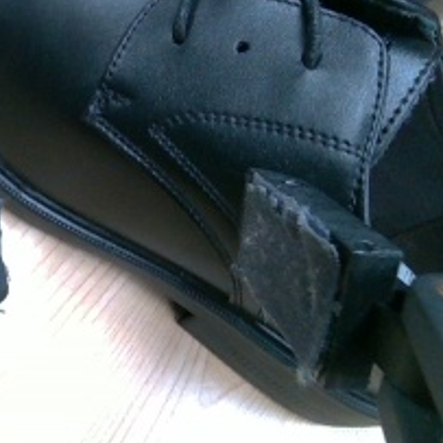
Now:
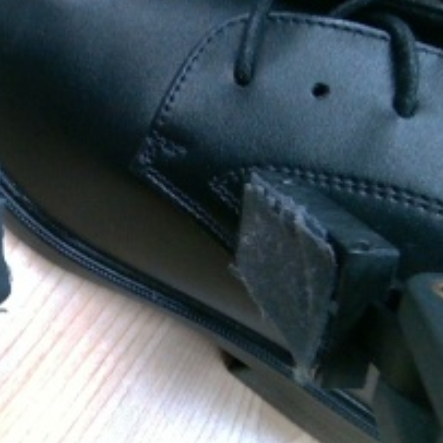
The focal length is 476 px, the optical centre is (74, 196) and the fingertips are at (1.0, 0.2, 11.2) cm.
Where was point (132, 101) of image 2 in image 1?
[85, 60]
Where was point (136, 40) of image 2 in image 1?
[91, 7]
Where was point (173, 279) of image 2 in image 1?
[127, 229]
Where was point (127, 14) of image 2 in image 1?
out of view
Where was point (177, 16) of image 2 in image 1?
out of view
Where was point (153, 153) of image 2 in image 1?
[102, 104]
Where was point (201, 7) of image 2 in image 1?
out of view
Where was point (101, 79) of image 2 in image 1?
[59, 41]
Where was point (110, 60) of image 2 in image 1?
[67, 24]
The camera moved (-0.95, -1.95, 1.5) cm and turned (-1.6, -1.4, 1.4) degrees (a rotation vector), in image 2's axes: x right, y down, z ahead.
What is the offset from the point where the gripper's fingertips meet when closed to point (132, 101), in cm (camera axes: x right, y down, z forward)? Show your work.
Match in image 1: (85, 60)
Lens distortion: small
With the camera's turn undone = (85, 60) rotated by (1.6, 1.4, -1.4) degrees = (93, 45)
Disparity in y = 45 - 101 = -56 px
Pixels from centre = 45 - 196 = -151 px
Depth = (focal length * move down - pixels from centre * move ahead) / disparity = (476 * (-1.95) - (-151) * 1.5) / (-56) = (-928.2 - (-226.5)) / (-56) = -701.7 / (-56) = 12.5 cm
Right of the camera = (x - centre x) * depth / focal length = (132 - 74) * 12.5 / 476 = 1.5 cm
Down from the camera = (y - centre y) * depth / focal length = (101 - 196) * 12.5 / 476 = -2.5 cm
From the fingertips = (right, down, depth) - fingertips = (1.5, -2.5, 12.5) - (1.0, 0.2, 11.2) = (0.5, -2.7, 1.3) cm
Between the fingers? no
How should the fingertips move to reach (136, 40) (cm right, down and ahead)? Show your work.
Match in image 1: (91, 7)
Lens distortion: small
With the camera's turn undone = (91, 7) rotated by (1.6, 1.4, -1.4) degrees = (98, -9)
Disparity in y = -9 - 40 = -49 px
Pixels from centre = -9 - 196 = -205 px
Depth = (focal length * move down - pixels from centre * move ahead) / disparity = (476 * (-1.95) - (-205) * 1.5) / (-49) = (-928.2 - (-307.5)) / (-49) = -620.7 / (-49) = 12.7 cm
Right of the camera = (x - centre x) * depth / focal length = (136 - 74) * 12.7 / 476 = 1.7 cm
Down from the camera = (y - centre y) * depth / focal length = (40 - 196) * 12.7 / 476 = -4.2 cm
From the fingertips = (right, down, depth) - fingertips = (1.7, -4.2, 12.7) - (1.0, 0.2, 11.2) = (0.7, -4.4, 1.5) cm
Between the fingers? no
